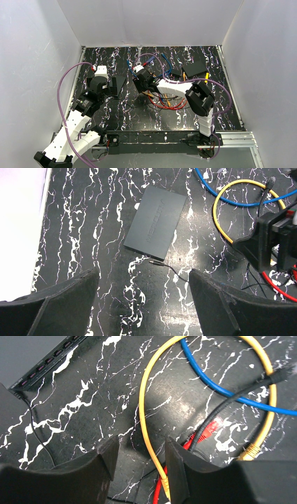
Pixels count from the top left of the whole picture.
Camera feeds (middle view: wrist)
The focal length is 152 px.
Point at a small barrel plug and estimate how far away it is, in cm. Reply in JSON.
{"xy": [156, 263], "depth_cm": 35.7}
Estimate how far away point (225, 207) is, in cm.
36.7
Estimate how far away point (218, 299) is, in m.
0.090
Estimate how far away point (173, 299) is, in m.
0.344
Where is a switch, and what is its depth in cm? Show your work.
Location: (156, 222)
Opposite edges: (143, 253), (167, 190)
Size in pixels = √((167 - 143)² + (253 - 190)²) = 67 px
Real size ≈ 15.9 cm
Distance from the camera = focal length · real size / size in pixels = 152 · 15.9 / 67 = 36.1 cm
